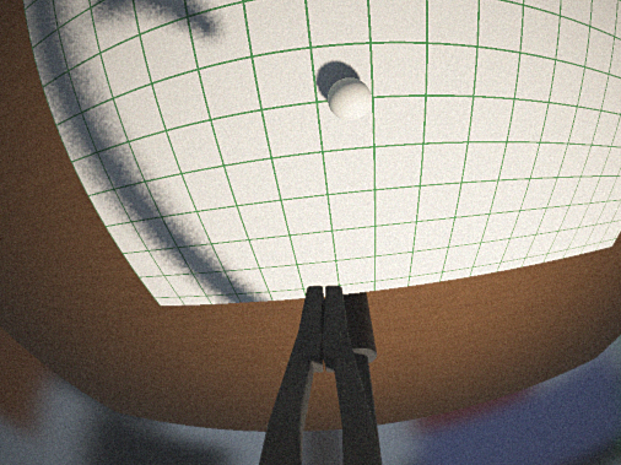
Q: Is the ball near (x=349, y=98) on the left or right of the gripper as seen in the photo? Answer in a sentence.
A: I'm going with right.
Q: What side-to-side motion aligns the claw with point (x=476, y=150)? A rough figure will do. Tell me briefly.
A: Just about 166 millimeters right.
Q: Where does point (x=317, y=90) sit laterally compared with the fingertips? A rough figure will do. Tell me briefly.
A: 14 millimeters left, roughly.
Q: What's the z-distance of the ball near (x=349, y=98) from the camera? A rough figure will do. Answer in a sentence.
A: That's 229 millimeters.
Q: How far forward along the tool axis does point (x=476, y=150) sit relative to the gripper's fingertips? A rough figure will do. Tell me briefly.
A: 213 millimeters more.
